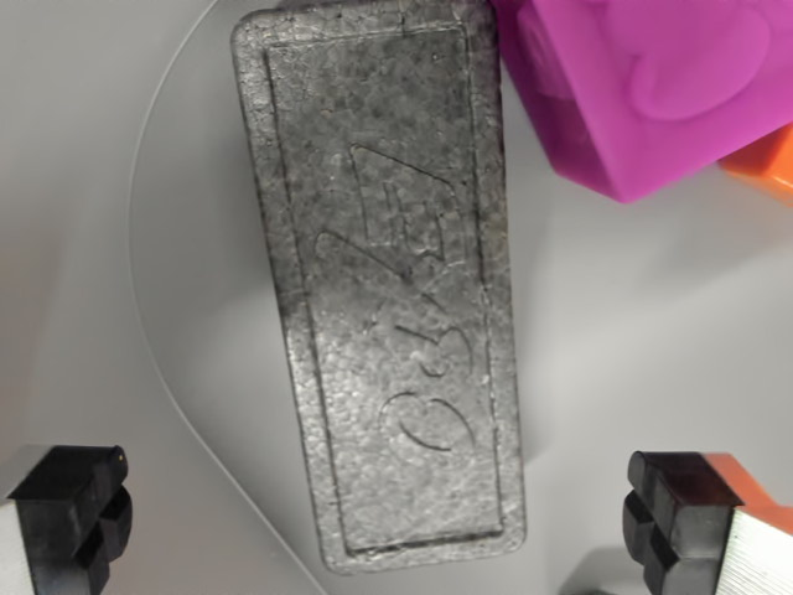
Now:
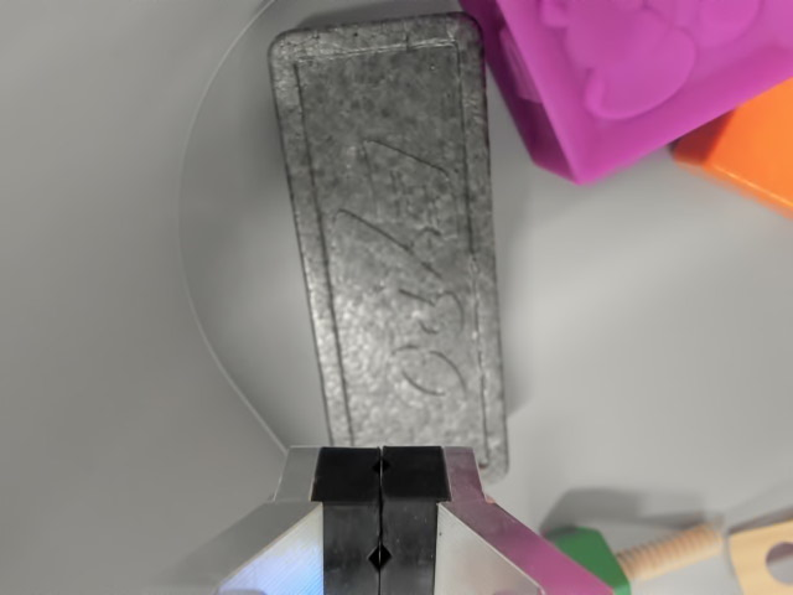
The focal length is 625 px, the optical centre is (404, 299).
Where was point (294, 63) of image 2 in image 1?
[263, 52]
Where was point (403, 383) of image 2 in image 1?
[400, 437]
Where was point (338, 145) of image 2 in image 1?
[320, 152]
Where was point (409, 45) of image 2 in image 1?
[406, 29]
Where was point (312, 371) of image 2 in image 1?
[291, 422]
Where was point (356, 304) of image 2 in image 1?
[342, 343]
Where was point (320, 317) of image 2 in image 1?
[298, 360]
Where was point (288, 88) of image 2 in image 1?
[256, 82]
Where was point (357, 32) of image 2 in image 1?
[341, 13]
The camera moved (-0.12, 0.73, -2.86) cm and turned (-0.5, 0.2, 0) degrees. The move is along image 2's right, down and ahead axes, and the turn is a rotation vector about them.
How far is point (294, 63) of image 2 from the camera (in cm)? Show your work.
Same point in image 1: (263, 52)
Lens distortion: small
With the camera's turn undone = (263, 52) rotated by (0.5, -0.2, 0) degrees = (260, 45)
Parallax in x = 260 - 294 = -34 px
Pixels from centre = 260 - 404 = -144 px
Depth = (focal length * move right - pixels from centre * move ahead) / parallax = (625 * (-0.12) - (-144) * (-2.86)) / (-34) = (-75 - 411.84) / (-34) = -486.84 / (-34) = 14.3 cm
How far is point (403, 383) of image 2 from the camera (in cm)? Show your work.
Same point in image 1: (400, 437)
Lens distortion: small
With the camera's turn undone = (400, 437) rotated by (0.5, -0.2, 0) degrees = (398, 431)
Parallax in y = 431 - 383 = 48 px
Pixels from centre = 431 - 299 = 132 px
Depth = (focal length * move down - pixels from centre * move ahead) / parallax = (625 * 0.73 - 132 * (-2.86)) / 48 = (456.25 - (-377.52)) / 48 = 833.77 / 48 = 17.4 cm
